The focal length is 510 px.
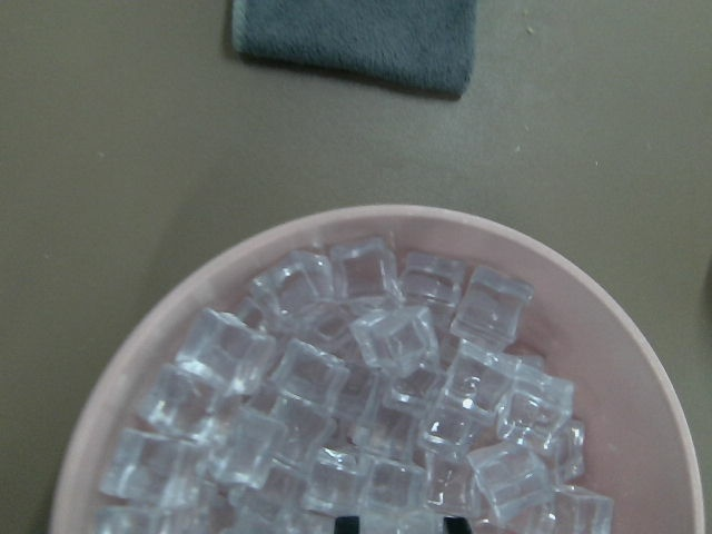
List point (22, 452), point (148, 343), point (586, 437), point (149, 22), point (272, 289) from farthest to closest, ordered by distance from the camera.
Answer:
point (149, 22) → point (22, 452) → point (586, 437) → point (272, 289) → point (148, 343)

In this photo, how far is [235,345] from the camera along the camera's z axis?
180 mm

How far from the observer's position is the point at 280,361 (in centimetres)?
19.3

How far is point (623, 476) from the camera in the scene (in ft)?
0.633

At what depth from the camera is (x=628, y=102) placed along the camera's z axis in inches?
11.52

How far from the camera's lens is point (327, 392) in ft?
0.654

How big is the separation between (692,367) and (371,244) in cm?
22.1

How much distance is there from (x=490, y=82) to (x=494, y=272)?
141 millimetres

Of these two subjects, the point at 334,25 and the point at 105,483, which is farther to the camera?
the point at 334,25

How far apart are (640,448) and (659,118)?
199mm

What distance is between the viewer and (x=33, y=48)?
0.245 m

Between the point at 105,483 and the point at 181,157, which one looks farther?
the point at 181,157

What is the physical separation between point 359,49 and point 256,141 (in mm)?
69

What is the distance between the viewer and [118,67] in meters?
0.251

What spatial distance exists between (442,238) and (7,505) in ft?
0.731

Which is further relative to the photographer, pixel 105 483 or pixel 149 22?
pixel 149 22

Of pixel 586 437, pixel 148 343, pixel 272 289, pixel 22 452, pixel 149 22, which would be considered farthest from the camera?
pixel 149 22

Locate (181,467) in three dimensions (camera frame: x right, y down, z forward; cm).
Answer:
(-6.1, 7.0, 17.7)

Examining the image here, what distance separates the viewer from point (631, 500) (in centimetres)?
19.0

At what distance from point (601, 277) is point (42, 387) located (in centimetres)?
28.4

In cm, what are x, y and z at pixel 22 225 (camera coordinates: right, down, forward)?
(-15.5, -1.9, 23.8)

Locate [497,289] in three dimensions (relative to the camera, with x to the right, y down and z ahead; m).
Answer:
(0.052, 0.009, 0.190)

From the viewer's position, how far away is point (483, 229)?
0.547 feet
